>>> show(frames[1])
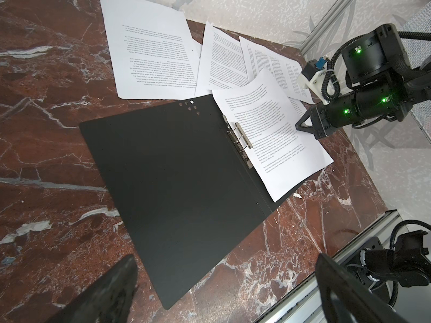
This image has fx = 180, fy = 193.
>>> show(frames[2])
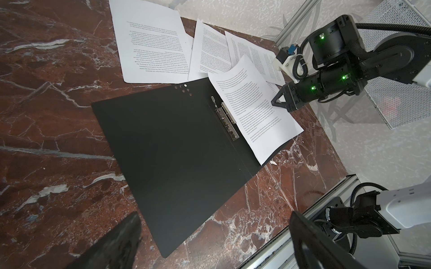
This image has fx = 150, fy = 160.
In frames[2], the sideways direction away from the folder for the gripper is right.
